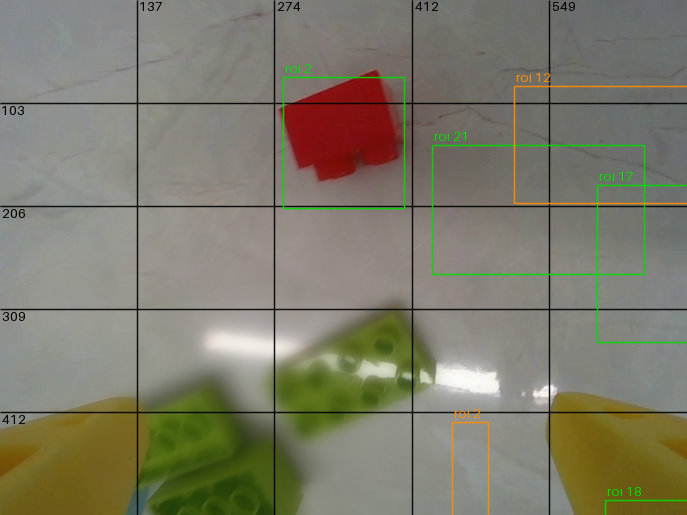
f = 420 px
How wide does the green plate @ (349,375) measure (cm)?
Around 3.3 cm, I'd say.
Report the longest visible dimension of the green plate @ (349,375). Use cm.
Probably 6.4 cm.
